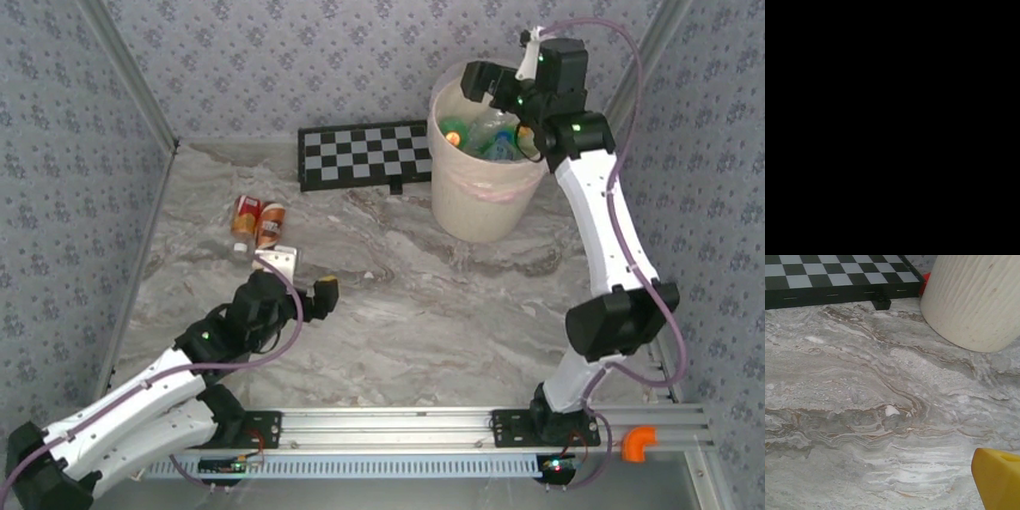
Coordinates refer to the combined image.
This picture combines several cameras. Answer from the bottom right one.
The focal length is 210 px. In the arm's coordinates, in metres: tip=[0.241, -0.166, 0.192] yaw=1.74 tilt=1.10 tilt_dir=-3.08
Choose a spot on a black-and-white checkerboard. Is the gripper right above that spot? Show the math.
Black-and-white checkerboard: pixel (835, 274)
Spot straight below the gripper: (834, 505)
Offset right in the image ≈ -0.039 m
Offset up in the image ≈ 0.397 m
Image right, in the arm's axes = (cos(yaw), sin(yaw)) = (cos(1.74), sin(1.74)) = (-0.168, 0.986)
Image up, in the arm's axes = (-sin(yaw), cos(yaw)) = (-0.986, -0.168)
Move = offset right * image right + offset up * image up = -0.039 * (-0.168, 0.986) + 0.397 * (-0.986, -0.168) = (-0.385, -0.105) m
Goal = tip + move = (0.241, -0.166) + (-0.385, -0.105) = (-0.144, -0.271) m
Distance to move = sqrt((-0.385)^2 + (-0.105)^2) = 0.399 m
Lined up (within 0.02 m)? 0.399 >= 0.02, so no
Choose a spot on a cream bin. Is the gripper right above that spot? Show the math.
Cream bin: pixel (978, 297)
Spot straight below the gripper: (834, 505)
Offset right in the image ≈ 0.199 m
Offset up in the image ≈ 0.287 m
Image right, in the arm's axes = (cos(yaw), sin(yaw)) = (cos(1.74), sin(1.74)) = (-0.168, 0.986)
Image up, in the arm's axes = (-sin(yaw), cos(yaw)) = (-0.986, -0.168)
Move = offset right * image right + offset up * image up = 0.199 * (-0.168, 0.986) + 0.287 * (-0.986, -0.168) = (-0.316, 0.148) m
Goal = tip + move = (0.241, -0.166) + (-0.316, 0.148) = (-0.075, -0.018) m
Distance to move = sqrt((-0.316)^2 + 0.148^2) = 0.349 m
Lined up (within 0.02 m)? 0.349 >= 0.02, so no
